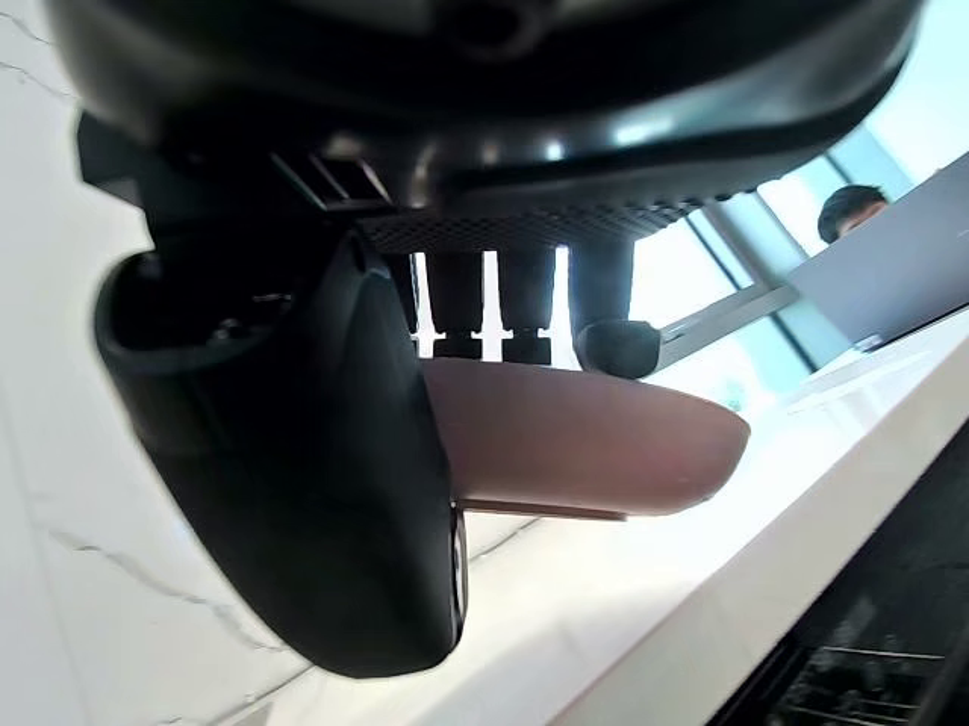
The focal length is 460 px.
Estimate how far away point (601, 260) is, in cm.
10.6
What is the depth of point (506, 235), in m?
0.085
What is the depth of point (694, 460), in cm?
9.9
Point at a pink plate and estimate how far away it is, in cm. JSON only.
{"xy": [594, 448], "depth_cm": 9.4}
